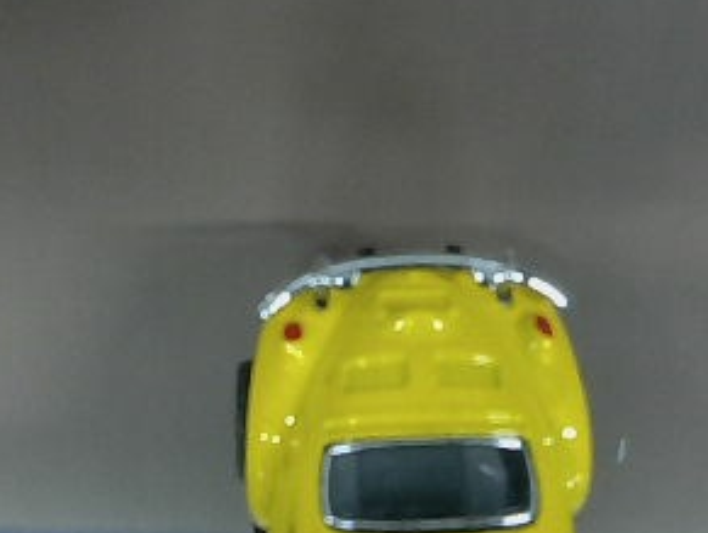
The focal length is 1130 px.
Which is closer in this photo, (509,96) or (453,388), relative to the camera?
(453,388)

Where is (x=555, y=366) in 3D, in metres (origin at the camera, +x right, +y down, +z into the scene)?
(0.028, 0.014, 0.155)

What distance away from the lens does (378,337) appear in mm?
151

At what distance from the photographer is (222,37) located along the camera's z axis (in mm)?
169

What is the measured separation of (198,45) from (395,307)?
0.168 ft

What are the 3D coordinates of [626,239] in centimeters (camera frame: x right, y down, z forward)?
(4.5, -0.4, 18.7)

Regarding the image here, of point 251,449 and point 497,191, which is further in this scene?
point 497,191

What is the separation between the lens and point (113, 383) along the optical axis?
198 millimetres

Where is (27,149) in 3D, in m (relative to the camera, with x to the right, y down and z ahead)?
(-0.052, -0.018, 0.177)

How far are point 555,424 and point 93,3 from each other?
90 millimetres

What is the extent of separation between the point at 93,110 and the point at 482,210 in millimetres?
64

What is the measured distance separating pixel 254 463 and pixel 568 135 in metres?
0.071

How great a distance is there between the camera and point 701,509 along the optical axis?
21.5cm

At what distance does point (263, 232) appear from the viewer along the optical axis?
18.4 cm

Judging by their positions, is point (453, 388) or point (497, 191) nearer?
point (453, 388)

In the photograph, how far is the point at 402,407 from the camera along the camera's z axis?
14.3 centimetres

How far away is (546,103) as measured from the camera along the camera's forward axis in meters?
0.175

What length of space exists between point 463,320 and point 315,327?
0.020 meters

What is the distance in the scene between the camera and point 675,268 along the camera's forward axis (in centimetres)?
19.0

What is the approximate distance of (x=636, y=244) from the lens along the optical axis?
188mm
